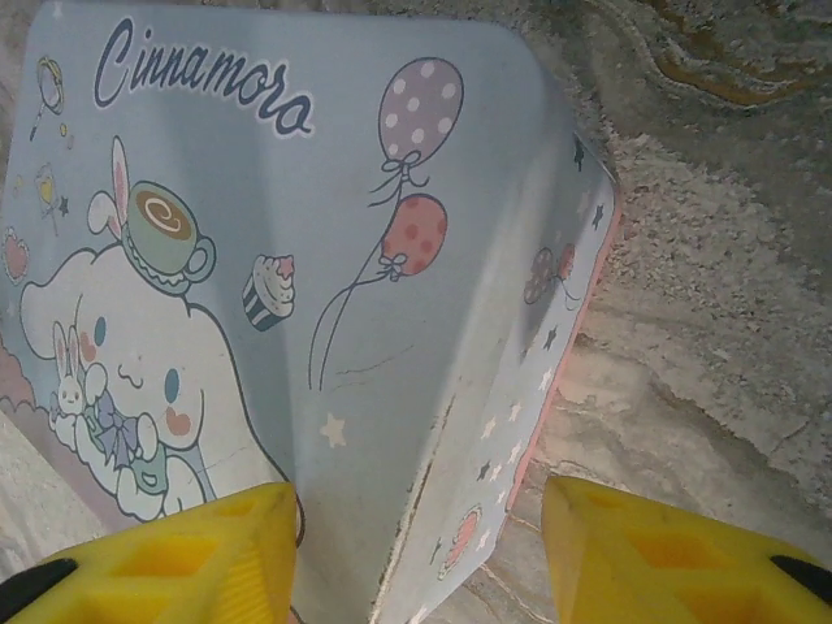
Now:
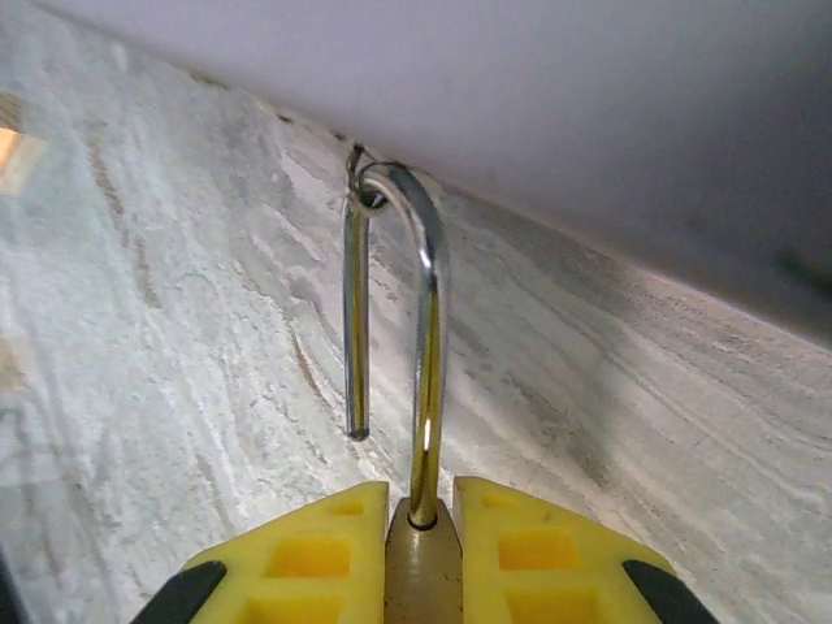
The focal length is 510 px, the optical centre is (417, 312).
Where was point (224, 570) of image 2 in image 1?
on the gripper
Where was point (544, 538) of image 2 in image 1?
moved
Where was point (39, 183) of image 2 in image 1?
out of view
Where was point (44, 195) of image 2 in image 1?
out of view
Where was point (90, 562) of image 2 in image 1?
out of view
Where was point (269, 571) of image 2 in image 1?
on the gripper
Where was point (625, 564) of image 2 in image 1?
on the gripper
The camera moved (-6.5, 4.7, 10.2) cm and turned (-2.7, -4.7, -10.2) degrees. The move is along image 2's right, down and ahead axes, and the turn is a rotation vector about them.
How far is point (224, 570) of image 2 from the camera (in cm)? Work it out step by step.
Same point in image 1: it moves with the camera, so can't triangulate
Estimated depth ~ 6.2 cm
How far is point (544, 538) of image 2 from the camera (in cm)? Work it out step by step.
Same point in image 1: it moved, so can't triangulate
Estimated depth ~ 7.2 cm
